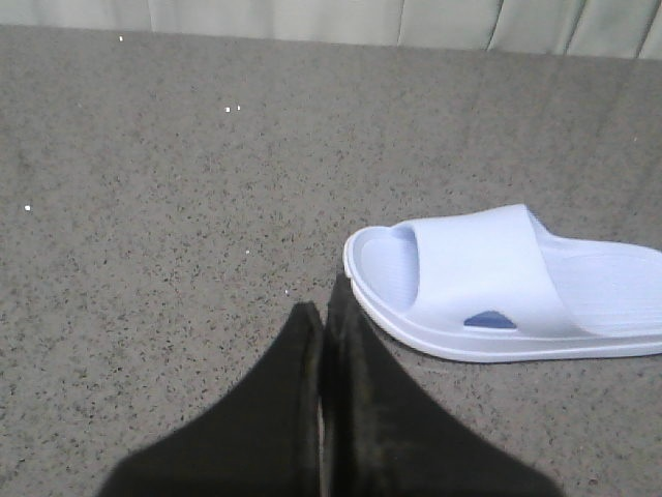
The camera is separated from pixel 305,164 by 46.5 cm.
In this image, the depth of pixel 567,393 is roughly 30.6 cm.
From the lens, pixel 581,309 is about 33.2 cm away.
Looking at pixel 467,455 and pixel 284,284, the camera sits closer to pixel 467,455.
